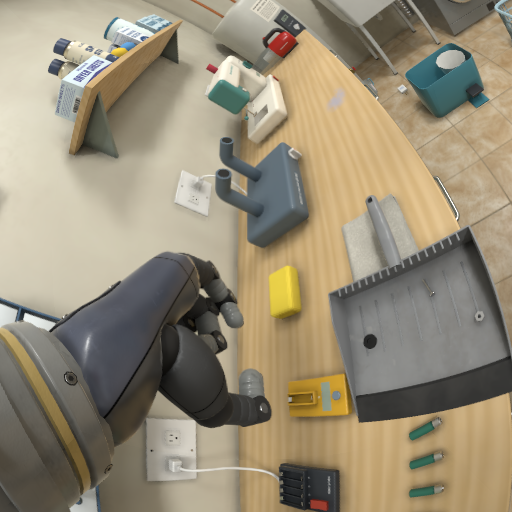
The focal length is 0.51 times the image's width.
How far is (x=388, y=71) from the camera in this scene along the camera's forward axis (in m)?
1.593

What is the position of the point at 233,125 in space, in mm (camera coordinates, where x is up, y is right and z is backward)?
(620, -107, -1124)

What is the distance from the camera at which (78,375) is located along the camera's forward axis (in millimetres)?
54

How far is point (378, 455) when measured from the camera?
27.5 centimetres

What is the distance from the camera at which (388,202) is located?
40.3 cm

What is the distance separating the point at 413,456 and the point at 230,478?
42.8 centimetres

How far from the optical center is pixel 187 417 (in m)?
0.474

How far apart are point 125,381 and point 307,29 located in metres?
2.195

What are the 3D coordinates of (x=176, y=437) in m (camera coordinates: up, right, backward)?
(-0.376, -0.165, -0.429)

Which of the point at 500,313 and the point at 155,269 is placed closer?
the point at 155,269

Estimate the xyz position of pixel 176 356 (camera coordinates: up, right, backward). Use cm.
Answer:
(-3.8, -3.0, -9.0)

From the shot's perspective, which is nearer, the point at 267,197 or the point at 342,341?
the point at 342,341

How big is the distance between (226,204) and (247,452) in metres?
0.730

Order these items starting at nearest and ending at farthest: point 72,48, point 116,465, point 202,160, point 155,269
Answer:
1. point 155,269
2. point 116,465
3. point 72,48
4. point 202,160

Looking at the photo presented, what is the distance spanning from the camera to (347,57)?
73.59 inches

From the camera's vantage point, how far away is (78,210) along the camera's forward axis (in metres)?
0.507

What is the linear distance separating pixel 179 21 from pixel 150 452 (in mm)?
1641

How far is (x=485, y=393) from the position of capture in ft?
0.649

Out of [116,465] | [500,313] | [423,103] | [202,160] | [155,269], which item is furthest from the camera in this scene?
[423,103]

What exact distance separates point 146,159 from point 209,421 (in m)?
0.772

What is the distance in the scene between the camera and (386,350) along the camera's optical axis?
0.336m

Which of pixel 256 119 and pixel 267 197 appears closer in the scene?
pixel 267 197

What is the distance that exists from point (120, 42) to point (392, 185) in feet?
3.187
